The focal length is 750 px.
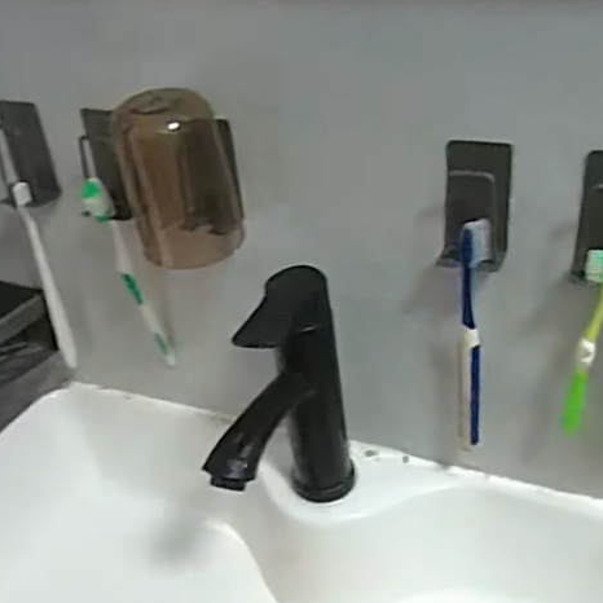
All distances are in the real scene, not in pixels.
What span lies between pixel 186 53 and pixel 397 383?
28.0 cm

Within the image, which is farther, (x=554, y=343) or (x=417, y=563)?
(x=417, y=563)

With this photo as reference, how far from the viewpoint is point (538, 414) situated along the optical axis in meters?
0.514

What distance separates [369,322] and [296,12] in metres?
0.216

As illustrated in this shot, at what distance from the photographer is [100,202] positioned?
0.557m

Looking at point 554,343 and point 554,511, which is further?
point 554,511

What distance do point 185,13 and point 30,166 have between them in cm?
19.2

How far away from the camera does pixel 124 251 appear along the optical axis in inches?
22.78

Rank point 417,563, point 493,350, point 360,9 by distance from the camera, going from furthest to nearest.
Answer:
point 417,563
point 493,350
point 360,9

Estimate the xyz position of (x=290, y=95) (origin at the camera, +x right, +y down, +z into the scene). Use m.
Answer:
(-0.007, -0.143, 0.526)

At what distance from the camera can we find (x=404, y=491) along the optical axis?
581 millimetres

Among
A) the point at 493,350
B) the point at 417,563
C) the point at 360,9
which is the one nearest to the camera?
the point at 360,9

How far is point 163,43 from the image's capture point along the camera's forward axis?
0.510 metres

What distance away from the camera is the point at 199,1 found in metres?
0.484

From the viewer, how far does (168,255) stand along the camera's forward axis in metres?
0.501

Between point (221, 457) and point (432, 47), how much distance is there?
28.1 cm

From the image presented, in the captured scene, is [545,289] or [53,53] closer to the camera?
[545,289]

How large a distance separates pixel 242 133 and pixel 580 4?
0.252 metres

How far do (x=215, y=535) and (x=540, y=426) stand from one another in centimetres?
32.3

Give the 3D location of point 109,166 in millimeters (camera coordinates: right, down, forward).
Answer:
(-137, -96, 551)

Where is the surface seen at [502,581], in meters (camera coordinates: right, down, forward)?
(0.160, 0.222, 0.573)

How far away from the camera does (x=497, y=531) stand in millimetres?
565

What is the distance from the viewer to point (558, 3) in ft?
1.283
